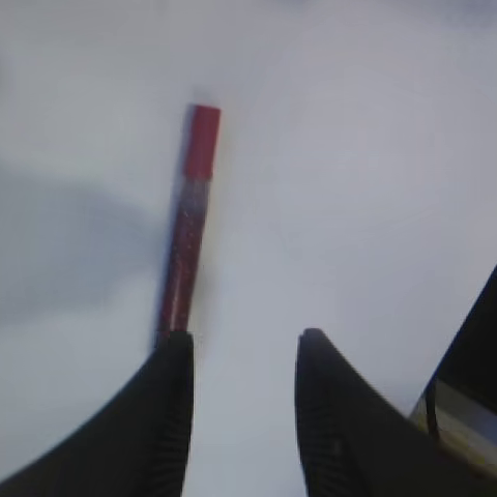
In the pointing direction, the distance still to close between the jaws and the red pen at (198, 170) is 11 centimetres.
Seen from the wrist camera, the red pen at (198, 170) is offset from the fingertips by 2 centimetres to the left.
